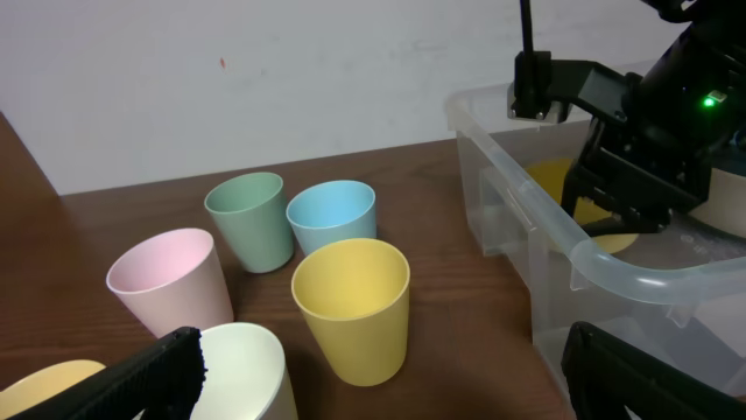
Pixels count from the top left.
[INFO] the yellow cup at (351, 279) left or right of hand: left
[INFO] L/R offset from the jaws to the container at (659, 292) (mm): right by 108
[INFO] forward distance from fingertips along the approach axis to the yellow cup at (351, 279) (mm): 162
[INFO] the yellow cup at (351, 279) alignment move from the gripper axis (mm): left by 18 / down by 99
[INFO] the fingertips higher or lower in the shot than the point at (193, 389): higher
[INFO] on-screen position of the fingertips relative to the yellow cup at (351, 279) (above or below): below
